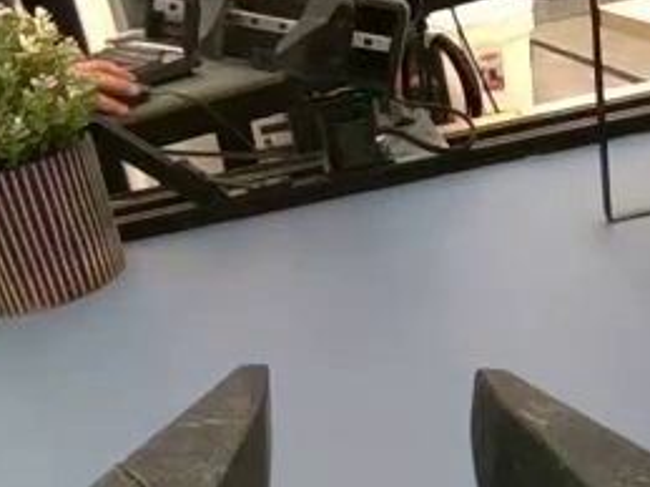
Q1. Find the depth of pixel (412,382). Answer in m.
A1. ~0.463 m

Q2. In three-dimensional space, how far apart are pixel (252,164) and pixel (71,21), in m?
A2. ~1.274 m

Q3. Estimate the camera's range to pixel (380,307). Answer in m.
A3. ~0.563 m

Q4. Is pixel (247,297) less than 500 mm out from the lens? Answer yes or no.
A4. no

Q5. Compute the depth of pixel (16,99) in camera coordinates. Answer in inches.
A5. ~24.8 in

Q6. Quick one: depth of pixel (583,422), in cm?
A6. ~8.8 cm

